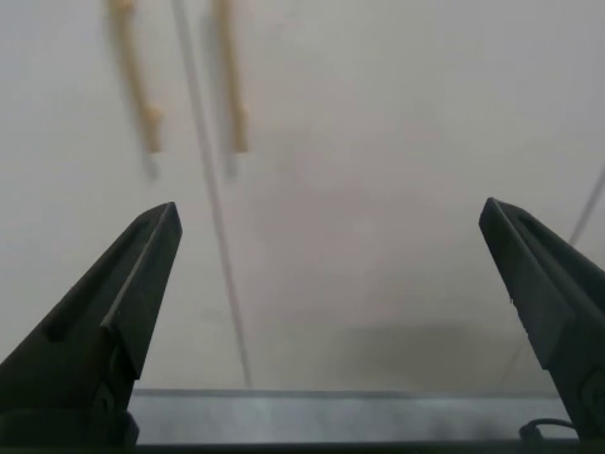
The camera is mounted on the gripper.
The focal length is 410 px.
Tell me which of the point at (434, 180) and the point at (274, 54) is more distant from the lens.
The point at (434, 180).
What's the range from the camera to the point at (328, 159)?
About 397 mm.
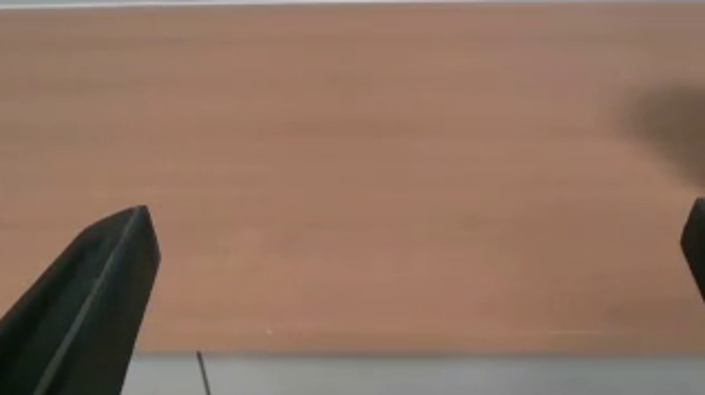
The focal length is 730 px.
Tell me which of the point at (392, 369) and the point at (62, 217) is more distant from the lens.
The point at (62, 217).
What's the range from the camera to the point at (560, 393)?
About 457 mm.
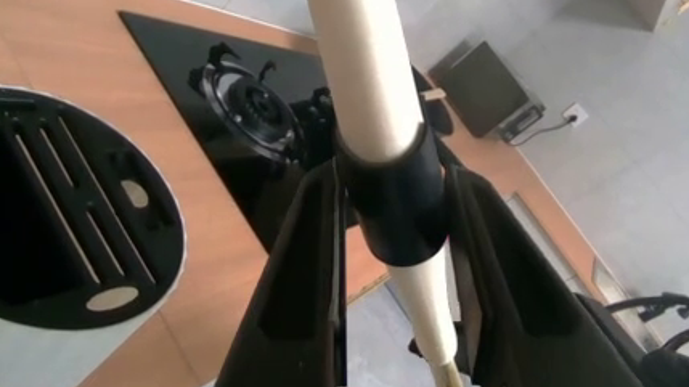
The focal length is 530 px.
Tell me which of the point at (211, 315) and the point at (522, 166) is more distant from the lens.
The point at (522, 166).
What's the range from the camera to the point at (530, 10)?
About 1768 mm.
